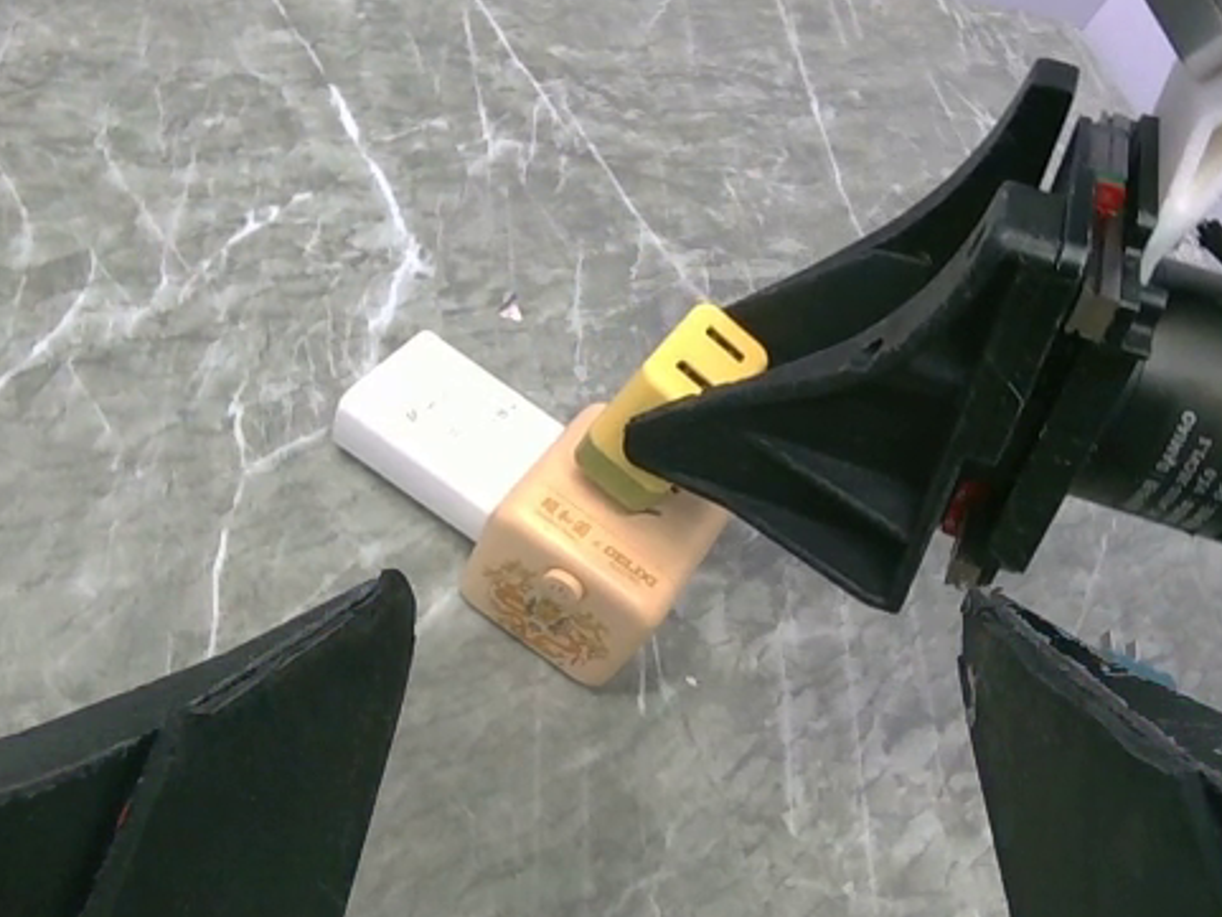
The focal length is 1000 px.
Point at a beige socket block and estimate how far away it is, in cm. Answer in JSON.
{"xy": [577, 572], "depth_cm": 27.7}
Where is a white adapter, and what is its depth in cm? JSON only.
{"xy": [430, 420], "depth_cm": 31.3}
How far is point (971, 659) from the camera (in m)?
0.142
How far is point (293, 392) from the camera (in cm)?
32.7
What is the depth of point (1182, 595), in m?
0.484
